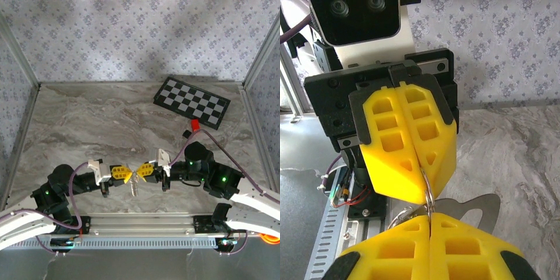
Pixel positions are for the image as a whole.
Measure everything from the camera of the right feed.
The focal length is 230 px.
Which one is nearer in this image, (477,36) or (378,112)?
(378,112)

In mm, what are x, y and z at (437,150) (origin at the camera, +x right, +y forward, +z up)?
(8, 108, -5)

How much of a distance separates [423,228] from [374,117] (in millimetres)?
63

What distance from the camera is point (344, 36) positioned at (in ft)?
0.420

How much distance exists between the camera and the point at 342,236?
0.403 m

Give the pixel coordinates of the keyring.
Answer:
[427, 189]

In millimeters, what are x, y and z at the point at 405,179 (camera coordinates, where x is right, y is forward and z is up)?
(-6, 102, -18)

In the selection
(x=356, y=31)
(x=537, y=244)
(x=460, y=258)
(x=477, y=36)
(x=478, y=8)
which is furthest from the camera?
(x=477, y=36)

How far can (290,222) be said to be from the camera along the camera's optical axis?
1.403 ft

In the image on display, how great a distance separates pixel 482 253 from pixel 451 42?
2.118ft

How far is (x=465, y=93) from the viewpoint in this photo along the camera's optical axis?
0.734 meters

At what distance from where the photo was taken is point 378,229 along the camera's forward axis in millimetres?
411

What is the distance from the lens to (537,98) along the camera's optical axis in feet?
2.506

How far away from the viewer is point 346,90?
146 millimetres

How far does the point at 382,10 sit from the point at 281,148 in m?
0.580

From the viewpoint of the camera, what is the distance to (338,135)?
0.167 meters

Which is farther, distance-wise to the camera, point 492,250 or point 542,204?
point 542,204

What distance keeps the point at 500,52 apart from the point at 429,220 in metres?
0.680
